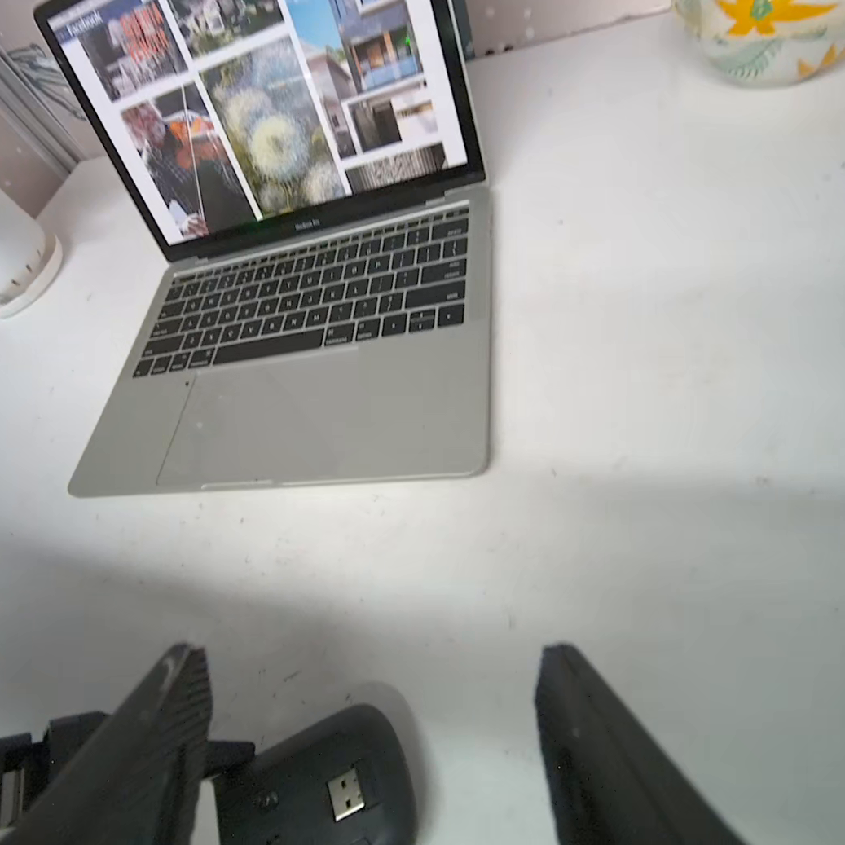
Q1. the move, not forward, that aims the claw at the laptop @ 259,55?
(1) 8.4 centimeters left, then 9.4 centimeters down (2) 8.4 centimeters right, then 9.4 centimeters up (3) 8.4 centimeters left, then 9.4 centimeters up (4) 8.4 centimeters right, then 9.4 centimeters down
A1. (3)

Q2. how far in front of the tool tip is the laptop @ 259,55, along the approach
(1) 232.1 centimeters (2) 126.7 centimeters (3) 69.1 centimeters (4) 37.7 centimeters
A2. (4)

